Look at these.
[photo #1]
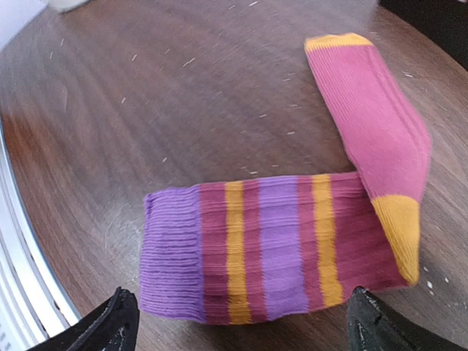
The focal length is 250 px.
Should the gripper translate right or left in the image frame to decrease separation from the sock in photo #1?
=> right
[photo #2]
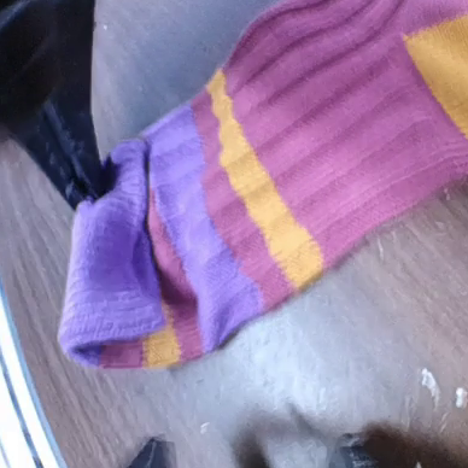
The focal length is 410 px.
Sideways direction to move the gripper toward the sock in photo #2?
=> right
